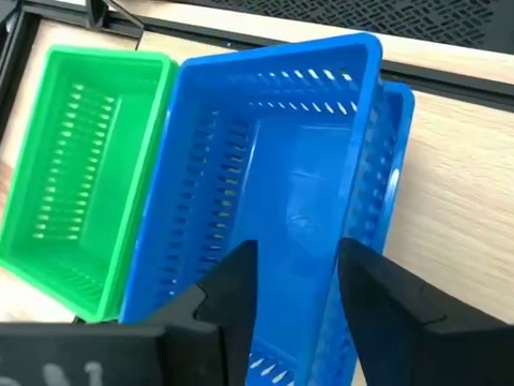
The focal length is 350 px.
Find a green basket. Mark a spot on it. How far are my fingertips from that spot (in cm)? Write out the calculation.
Where the fingertips would meet: at (298, 253), depth ~ 10.9 cm
Green basket: at (71, 223), depth ~ 27.0 cm
Forward = object depth - fingertip depth = 27.0 - 10.9 = 16.1 cm
Right of the fingertips ~ -16.3 cm
Down from the fingertips ~ 0.5 cm
Distance = sqrt(forward**2 + right**2 + down**2) = sqrt(16.1**2 + (-16.3)**2 + 0.5**2) = 22.9 cm
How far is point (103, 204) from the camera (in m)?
0.272
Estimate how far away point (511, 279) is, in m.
0.171
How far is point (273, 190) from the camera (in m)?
0.212
